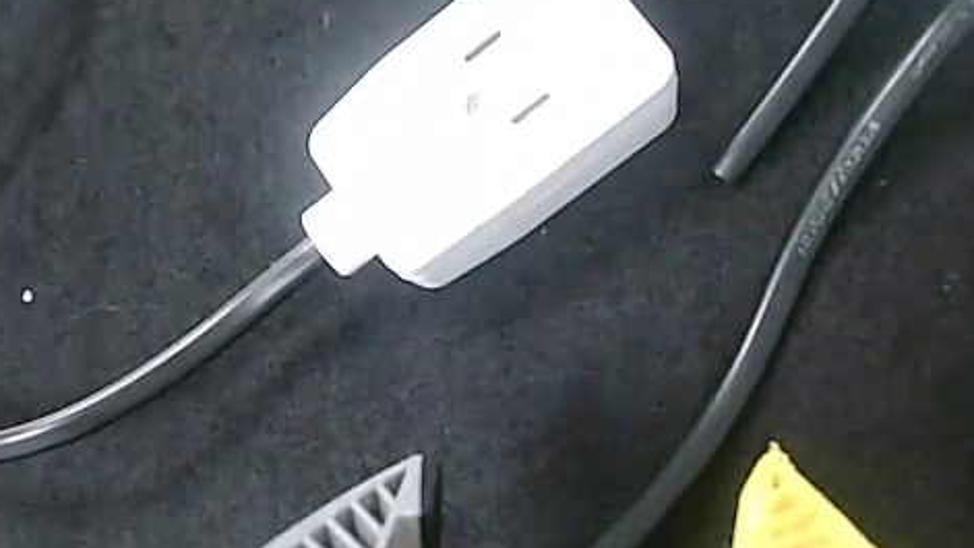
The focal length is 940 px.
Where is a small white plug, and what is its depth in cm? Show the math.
Position in the image: (538, 81)
Opposite edges: (323, 254), (634, 6)
Span in pixels = √((634 − 323)² + (254 − 6)²) = 398 px
True span ≈ 5.6 cm
Depth = focal length × true span / span in pixels = 940 × 5.6 / 398 = 13.2 cm
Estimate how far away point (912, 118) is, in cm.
13.6
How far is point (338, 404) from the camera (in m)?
0.152
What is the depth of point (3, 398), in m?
0.169
